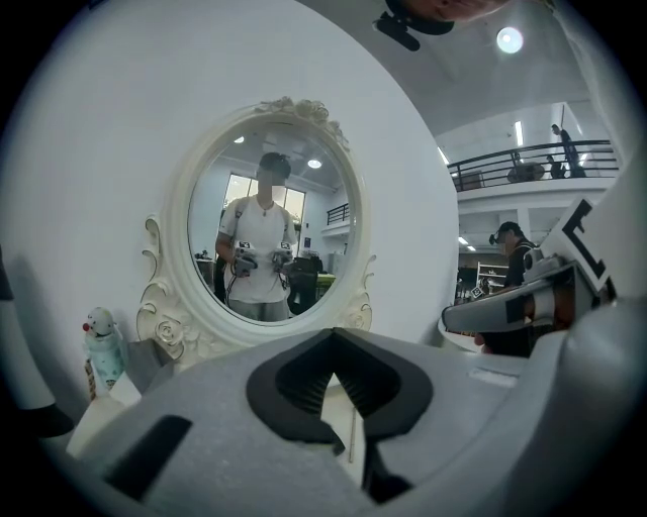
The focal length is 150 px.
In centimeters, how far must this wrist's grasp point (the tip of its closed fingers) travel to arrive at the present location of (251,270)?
31.3

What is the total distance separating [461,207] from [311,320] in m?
3.724

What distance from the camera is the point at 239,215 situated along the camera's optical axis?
0.334 meters

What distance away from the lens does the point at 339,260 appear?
1.597ft

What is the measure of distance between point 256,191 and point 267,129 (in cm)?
18.8

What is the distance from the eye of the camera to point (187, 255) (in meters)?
0.252

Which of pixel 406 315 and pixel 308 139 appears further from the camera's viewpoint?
pixel 406 315

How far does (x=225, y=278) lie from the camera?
1.043 ft

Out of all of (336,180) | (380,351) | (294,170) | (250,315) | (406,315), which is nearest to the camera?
(380,351)

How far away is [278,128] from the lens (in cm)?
35.4

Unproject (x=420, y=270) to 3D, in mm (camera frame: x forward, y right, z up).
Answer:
(770, 513, -83)

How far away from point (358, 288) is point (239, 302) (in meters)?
0.343

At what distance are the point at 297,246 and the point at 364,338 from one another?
35.8 cm

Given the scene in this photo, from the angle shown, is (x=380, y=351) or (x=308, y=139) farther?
(x=308, y=139)

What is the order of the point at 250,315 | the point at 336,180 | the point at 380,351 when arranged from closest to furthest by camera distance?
the point at 380,351 → the point at 250,315 → the point at 336,180

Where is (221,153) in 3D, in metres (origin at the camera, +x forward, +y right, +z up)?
(0.290, -0.259, 0.250)

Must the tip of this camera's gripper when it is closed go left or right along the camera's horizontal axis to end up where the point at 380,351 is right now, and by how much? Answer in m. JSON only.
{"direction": "right", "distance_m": 0.019}

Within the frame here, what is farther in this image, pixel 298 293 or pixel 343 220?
pixel 343 220

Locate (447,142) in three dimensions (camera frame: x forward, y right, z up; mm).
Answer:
(3024, 3352, 3157)

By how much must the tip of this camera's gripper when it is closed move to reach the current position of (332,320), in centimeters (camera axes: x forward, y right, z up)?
(31.2, 0.5, -13.7)

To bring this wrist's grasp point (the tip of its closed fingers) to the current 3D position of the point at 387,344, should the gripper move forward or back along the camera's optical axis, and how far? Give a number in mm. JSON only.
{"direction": "back", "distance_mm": 35}

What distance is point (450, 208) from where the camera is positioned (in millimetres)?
1160

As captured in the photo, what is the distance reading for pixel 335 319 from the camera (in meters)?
0.433

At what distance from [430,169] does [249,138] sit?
3.764 feet

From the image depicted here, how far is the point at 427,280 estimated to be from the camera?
836 mm

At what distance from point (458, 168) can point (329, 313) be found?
13.982ft

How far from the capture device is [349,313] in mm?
459
